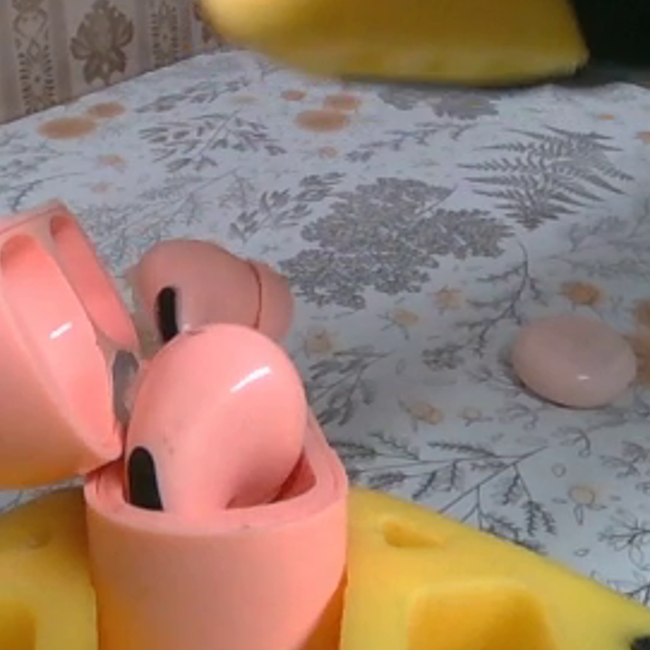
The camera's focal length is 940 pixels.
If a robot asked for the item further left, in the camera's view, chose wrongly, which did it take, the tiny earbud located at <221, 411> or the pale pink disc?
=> the pale pink disc
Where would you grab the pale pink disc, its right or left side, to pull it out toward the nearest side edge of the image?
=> right
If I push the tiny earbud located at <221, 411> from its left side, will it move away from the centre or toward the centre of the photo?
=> toward the centre
